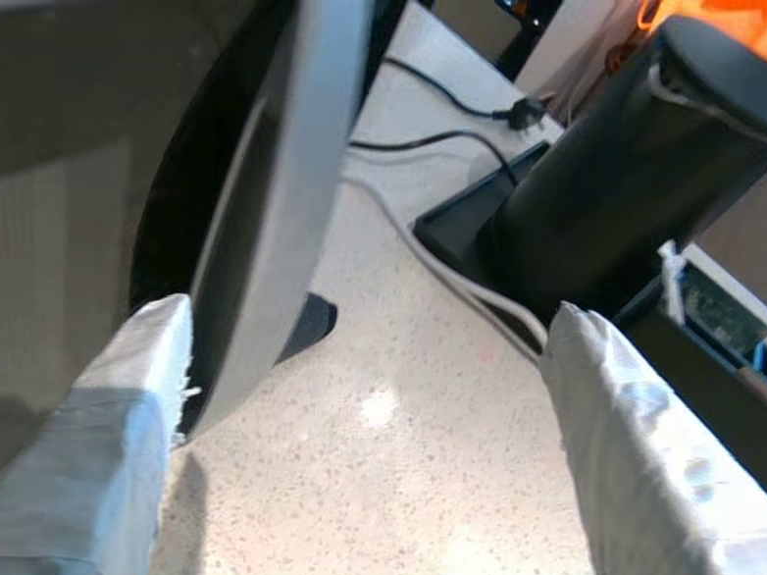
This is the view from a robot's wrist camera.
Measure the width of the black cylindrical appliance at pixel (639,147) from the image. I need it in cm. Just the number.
10.7
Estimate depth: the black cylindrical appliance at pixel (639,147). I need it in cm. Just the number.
38.8
